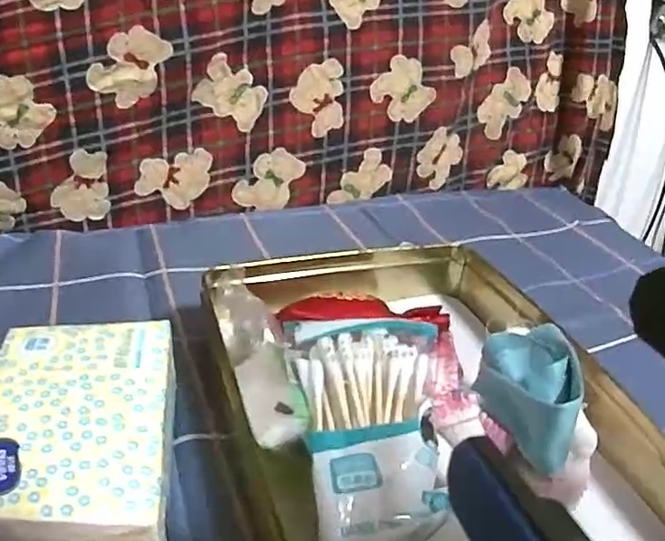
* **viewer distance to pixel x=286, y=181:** 22.2 inches
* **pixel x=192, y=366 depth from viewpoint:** 13.1 inches
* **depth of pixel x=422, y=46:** 21.5 inches
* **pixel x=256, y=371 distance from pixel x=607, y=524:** 7.8 inches
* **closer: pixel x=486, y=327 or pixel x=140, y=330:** Pixel x=140, y=330
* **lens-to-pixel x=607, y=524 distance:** 9.4 inches
